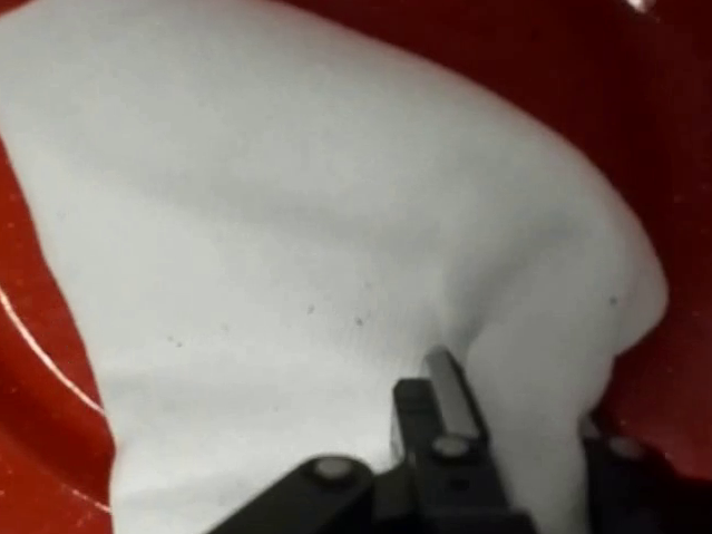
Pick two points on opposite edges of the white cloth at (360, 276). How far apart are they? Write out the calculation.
Actual size ≈ 13.7 cm
Edge pixels: (53, 269), (663, 283)
Size in the image = √((663 − 53)² + (283 − 269)²) = 610 px
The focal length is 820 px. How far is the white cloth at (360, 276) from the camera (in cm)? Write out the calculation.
Depth = focal length × actual size ÷ size in the image = 820 × 13.7 ÷ 610 = 18.4 cm
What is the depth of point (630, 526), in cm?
11.1
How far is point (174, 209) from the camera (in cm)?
18.1
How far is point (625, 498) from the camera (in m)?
0.117
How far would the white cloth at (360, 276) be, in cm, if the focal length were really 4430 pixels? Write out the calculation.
Depth = focal length × actual size ÷ size in the image = 4430 × 13.7 ÷ 610 = 99.5 cm
